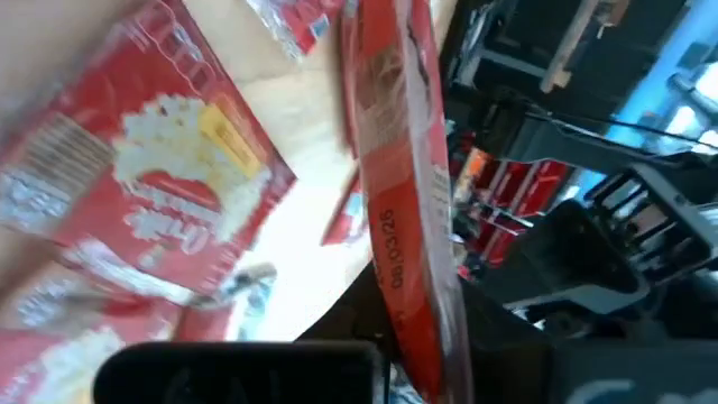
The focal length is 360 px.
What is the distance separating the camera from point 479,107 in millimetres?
491

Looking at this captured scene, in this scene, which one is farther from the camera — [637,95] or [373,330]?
[637,95]

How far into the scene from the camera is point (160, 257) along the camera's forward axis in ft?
0.62

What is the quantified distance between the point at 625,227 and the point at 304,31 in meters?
0.20

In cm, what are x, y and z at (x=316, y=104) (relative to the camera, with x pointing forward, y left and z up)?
(27.2, 3.3, 7.4)

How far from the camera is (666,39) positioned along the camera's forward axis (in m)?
3.12

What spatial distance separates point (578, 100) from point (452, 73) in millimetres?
3654

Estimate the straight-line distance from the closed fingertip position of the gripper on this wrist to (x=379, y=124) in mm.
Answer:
49

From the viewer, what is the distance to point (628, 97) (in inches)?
133.68

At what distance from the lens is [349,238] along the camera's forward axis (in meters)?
0.47

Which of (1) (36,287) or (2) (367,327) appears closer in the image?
(2) (367,327)

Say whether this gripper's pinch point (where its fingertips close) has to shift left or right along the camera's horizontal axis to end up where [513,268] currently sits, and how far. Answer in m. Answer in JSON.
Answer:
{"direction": "right", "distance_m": 0.067}

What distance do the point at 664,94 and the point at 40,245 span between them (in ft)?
14.80

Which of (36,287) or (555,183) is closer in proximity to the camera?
(36,287)

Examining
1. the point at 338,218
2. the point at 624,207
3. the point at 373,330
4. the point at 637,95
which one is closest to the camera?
the point at 373,330

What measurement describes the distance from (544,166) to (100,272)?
3831 mm

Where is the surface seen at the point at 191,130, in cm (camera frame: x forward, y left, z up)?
(16.5, 7.7, 3.4)

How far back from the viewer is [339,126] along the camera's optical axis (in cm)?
31.8

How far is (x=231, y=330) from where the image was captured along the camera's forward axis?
0.30 metres

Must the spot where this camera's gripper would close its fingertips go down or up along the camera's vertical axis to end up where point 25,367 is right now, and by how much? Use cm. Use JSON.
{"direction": "down", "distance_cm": 4.8}

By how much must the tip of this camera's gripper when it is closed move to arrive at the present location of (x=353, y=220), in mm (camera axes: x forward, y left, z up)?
(334, 19, -1)

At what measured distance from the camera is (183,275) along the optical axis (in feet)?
0.71

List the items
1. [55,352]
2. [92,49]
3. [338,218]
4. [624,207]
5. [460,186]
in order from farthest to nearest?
1. [460,186]
2. [338,218]
3. [624,207]
4. [55,352]
5. [92,49]

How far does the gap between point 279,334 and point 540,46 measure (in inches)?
135.64

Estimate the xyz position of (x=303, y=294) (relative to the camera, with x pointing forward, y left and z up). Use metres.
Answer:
(0.432, 0.068, -0.107)

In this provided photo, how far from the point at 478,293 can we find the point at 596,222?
0.512 ft

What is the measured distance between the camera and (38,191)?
13.2cm
